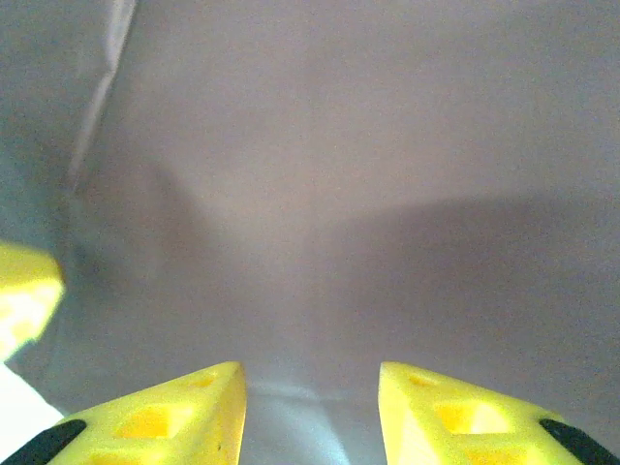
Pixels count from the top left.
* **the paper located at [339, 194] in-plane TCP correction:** Right: 1.1 cm / up: 2.2 cm.
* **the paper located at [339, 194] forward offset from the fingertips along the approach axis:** 7.5 cm.
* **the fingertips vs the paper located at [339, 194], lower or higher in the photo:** Lower.
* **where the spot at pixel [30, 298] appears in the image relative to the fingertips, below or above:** Above.
